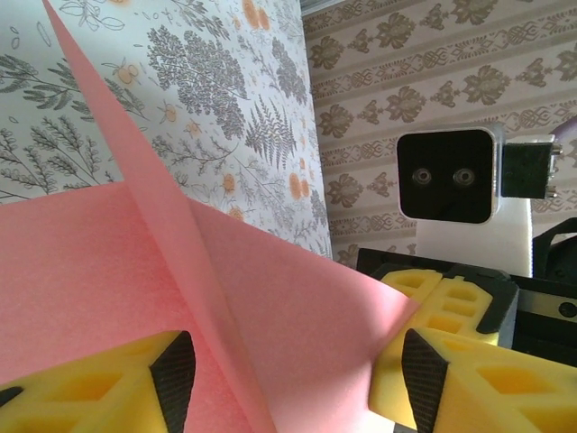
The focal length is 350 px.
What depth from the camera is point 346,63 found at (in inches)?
27.42

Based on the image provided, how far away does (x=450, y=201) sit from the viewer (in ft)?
0.51

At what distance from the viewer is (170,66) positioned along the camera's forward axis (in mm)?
300

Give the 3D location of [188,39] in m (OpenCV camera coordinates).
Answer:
(-0.097, -0.167, 0.328)

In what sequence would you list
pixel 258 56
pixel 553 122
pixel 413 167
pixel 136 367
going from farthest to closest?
pixel 553 122
pixel 258 56
pixel 413 167
pixel 136 367

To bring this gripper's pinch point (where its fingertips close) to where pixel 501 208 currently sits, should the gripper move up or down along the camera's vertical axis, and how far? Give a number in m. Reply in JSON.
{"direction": "up", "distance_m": 0.038}

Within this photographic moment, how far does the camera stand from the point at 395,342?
10.0 cm

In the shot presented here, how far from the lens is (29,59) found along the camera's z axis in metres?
0.19

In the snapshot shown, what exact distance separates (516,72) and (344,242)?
0.41 m

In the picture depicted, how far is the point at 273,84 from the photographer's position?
49.6 cm

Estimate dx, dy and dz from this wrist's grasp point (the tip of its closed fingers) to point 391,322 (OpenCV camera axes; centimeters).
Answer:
(2.7, -0.4, 0.8)

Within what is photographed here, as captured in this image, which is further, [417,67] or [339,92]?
[339,92]

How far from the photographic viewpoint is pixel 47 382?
6.6cm

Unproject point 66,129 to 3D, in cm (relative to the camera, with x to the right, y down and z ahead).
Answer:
(-13.4, -5.2, 20.7)

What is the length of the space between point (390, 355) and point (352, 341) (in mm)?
12

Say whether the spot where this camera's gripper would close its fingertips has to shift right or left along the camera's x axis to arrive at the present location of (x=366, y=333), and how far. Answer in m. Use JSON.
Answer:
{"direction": "right", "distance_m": 0.018}

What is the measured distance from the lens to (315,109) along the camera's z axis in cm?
72.5

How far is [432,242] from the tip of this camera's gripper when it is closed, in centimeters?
11.3

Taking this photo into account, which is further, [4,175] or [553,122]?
[553,122]

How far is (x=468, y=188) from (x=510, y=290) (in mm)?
46

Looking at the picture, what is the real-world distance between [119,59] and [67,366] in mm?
242

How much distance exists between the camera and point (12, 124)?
0.18m

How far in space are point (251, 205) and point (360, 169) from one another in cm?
35.2

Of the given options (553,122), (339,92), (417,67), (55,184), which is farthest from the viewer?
(339,92)

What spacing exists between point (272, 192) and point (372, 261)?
28.6 cm

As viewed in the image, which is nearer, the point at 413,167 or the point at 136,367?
the point at 136,367

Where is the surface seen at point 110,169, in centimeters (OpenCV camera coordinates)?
(-12.0, -3.2, 23.2)
